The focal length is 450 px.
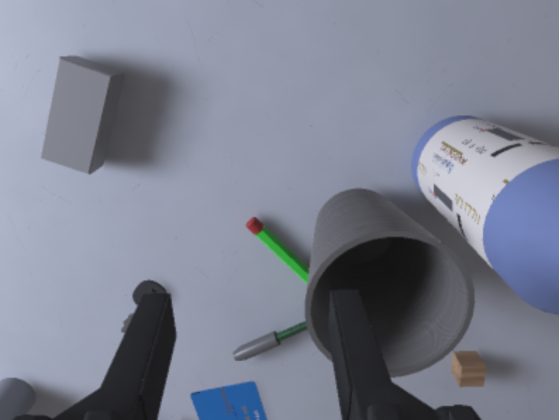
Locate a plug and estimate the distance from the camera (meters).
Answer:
(266, 343), 0.335 meters

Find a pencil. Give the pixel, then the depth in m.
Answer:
(278, 248), 0.310 m

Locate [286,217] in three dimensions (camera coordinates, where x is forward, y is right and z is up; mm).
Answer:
(311, 5, -5)

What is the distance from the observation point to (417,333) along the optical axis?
0.811 feet

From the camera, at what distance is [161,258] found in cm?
32.3

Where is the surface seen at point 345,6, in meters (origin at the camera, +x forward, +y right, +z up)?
(0.263, 0.039, 0.122)

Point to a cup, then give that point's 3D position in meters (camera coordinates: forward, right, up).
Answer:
(389, 281), at (0.291, 0.071, -0.046)

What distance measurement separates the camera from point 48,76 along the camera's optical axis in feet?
0.914

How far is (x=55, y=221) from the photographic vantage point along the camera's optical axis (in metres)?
0.313

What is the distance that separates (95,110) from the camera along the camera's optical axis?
26.2 centimetres

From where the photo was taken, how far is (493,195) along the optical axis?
189 millimetres

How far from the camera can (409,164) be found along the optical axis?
0.297m

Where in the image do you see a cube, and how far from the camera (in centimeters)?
(468, 369), 33.3 centimeters

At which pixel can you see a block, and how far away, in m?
[80,113], 0.263 m

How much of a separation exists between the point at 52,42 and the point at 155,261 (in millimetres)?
158

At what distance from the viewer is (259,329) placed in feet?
1.126
